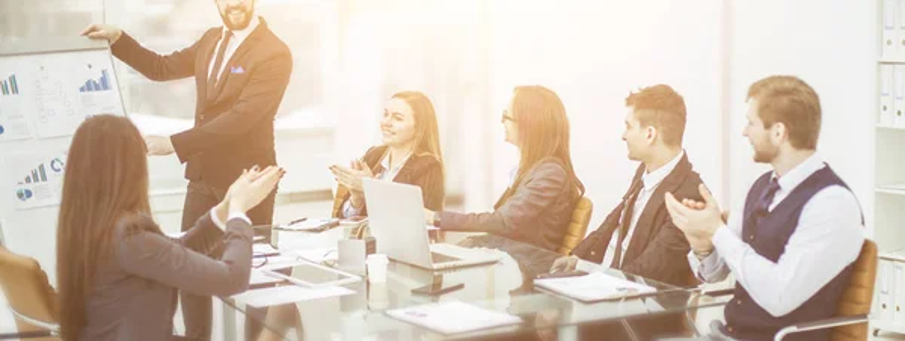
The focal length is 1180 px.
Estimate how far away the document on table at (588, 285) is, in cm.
317.0
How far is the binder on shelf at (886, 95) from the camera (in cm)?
494.9
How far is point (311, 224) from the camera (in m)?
4.598
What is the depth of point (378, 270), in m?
3.355
